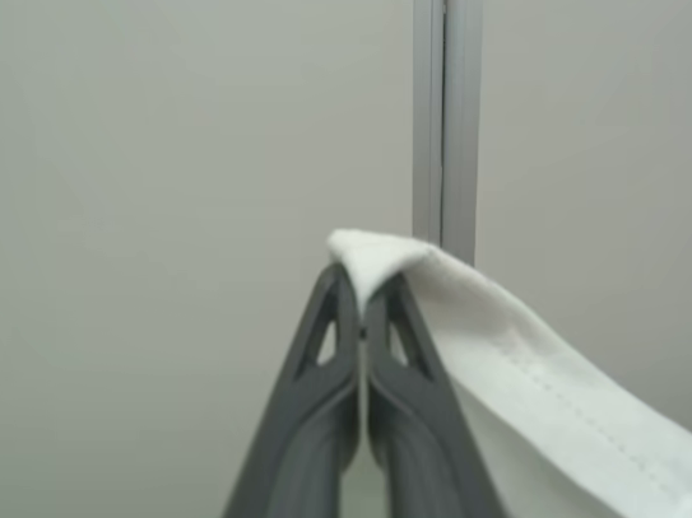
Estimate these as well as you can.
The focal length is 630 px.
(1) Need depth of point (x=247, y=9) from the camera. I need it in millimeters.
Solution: 598 millimeters
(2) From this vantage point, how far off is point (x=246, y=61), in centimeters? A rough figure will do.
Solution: 61 centimeters
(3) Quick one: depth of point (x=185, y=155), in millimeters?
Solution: 625 millimeters
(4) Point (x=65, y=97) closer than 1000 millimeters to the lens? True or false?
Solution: True
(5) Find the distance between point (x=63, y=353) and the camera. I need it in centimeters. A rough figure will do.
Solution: 66 centimeters
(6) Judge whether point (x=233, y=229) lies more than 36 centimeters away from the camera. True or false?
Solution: True
